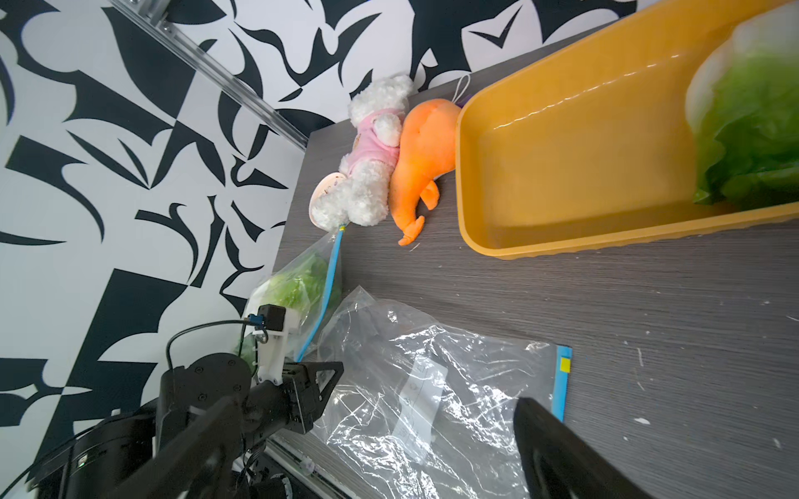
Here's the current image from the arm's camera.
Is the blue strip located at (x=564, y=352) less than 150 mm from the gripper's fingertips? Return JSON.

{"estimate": false}

